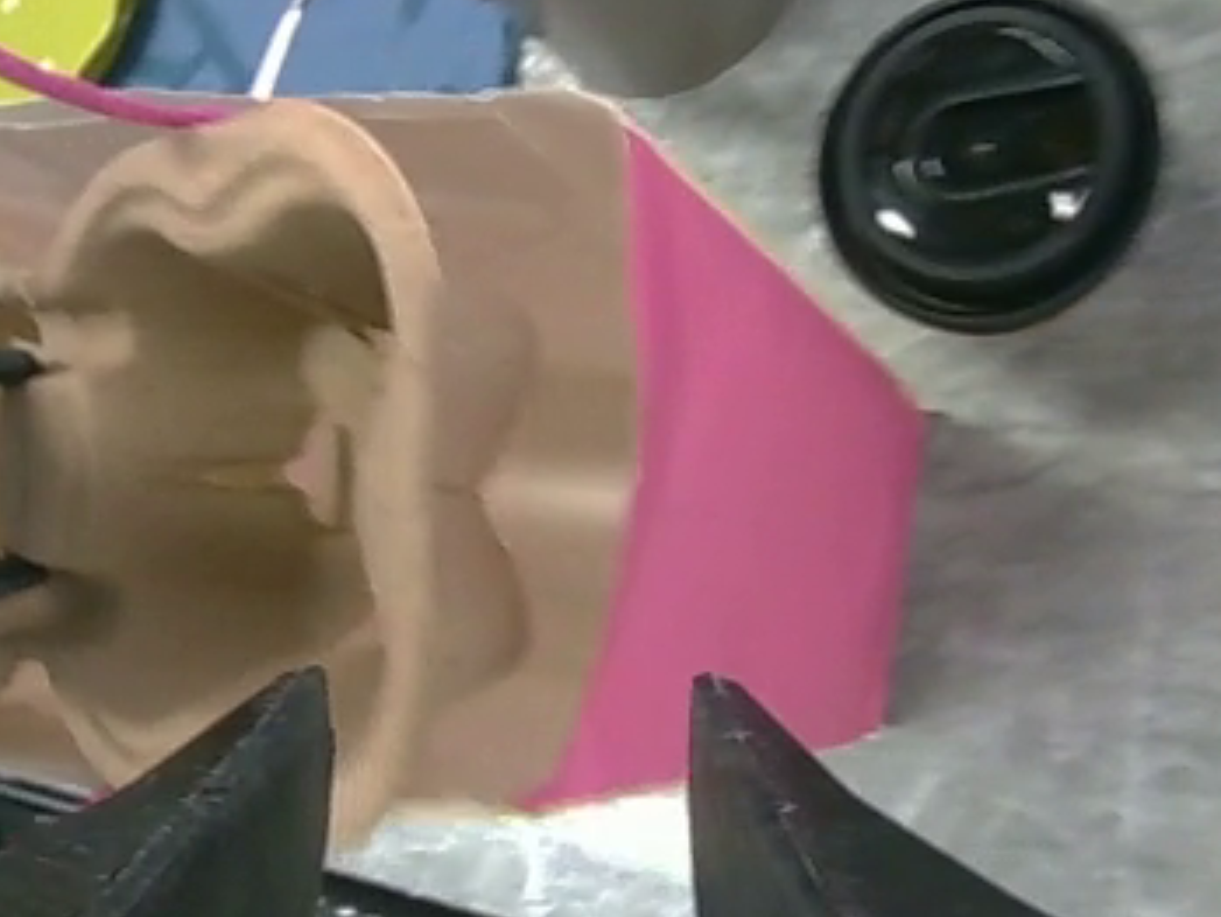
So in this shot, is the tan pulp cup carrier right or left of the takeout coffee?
Left.
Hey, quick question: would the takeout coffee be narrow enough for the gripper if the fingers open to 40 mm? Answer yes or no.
No.
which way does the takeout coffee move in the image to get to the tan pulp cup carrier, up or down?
Down.
